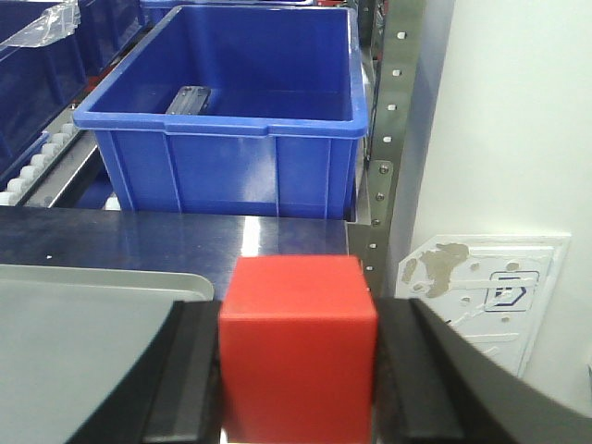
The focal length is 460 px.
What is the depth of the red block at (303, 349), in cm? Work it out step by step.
Physical size ~ 3.3 cm
Endpoints: (219, 349), (375, 349)
Apparent size = 375 - 219 = 156 px
Distance from the camera = focal length * physical size / apparent size = 460 * 3.3 / 156 = 9.7 cm
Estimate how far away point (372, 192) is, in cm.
72.8
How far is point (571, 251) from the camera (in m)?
0.864
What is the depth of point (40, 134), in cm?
83.1
